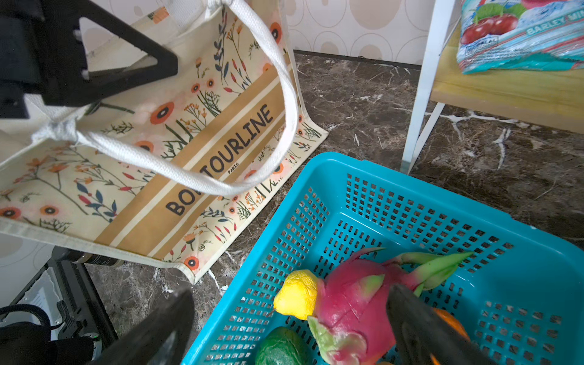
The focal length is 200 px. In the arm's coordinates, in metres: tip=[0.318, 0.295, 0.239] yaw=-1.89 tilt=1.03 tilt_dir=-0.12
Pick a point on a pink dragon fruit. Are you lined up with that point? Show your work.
Pink dragon fruit: at (356, 306)
Spot straight below the gripper: (332, 303)
Gap right in the picture ≈ 0.024 m
Gap up in the picture ≈ -0.003 m
Picture right, in the arm's axes = (cos(yaw), sin(yaw)) = (cos(-1.89), sin(-1.89)) = (-0.314, -0.949)
Picture up, in the arm's axes = (-sin(yaw), cos(yaw)) = (0.949, -0.314)
Move = gap right × picture right + gap up × picture up = 0.024 × (-0.314, -0.949) + (-0.003) × (0.949, -0.314) = (-0.010, -0.022) m
Goal = tip + move = (0.318, 0.295) + (-0.010, -0.022) = (0.308, 0.273) m
Distance to move = √((-0.010)² + (-0.022)²) = 0.024 m
Lined up (within 0.02 m)? 0.024 ≥ 0.02, so no
